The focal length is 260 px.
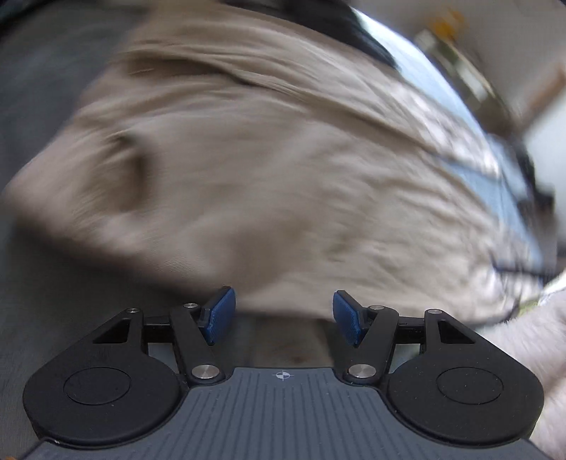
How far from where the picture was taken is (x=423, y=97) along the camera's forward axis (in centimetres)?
50.9

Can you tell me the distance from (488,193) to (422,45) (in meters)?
1.186

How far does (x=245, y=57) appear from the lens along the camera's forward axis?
0.800 feet

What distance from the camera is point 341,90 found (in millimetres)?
295

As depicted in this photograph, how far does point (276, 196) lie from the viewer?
19.4 centimetres

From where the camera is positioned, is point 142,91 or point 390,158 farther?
point 390,158

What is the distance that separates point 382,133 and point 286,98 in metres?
0.138

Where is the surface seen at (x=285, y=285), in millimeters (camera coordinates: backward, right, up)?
(-172, 1, -34)

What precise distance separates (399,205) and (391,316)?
0.667 feet

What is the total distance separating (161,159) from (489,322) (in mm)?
431

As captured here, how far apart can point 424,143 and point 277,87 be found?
251 mm

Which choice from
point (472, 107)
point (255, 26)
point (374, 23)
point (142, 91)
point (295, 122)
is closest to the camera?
point (142, 91)

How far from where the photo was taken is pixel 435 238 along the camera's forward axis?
0.904 ft

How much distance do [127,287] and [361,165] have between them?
23.5 cm

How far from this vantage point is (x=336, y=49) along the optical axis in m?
0.375

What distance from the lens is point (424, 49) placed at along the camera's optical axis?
1.069 m

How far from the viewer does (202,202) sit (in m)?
0.161

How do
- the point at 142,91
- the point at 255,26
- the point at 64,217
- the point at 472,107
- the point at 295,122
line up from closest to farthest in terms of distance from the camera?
the point at 64,217, the point at 142,91, the point at 295,122, the point at 255,26, the point at 472,107

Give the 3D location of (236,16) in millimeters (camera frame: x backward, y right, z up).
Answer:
(-284, -68, 312)

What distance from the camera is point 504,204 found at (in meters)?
0.501

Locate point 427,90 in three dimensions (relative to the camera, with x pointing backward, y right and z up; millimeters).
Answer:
(-576, 395, 391)

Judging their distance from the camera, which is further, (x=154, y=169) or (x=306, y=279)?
(x=306, y=279)

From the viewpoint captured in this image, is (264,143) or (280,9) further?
(280,9)
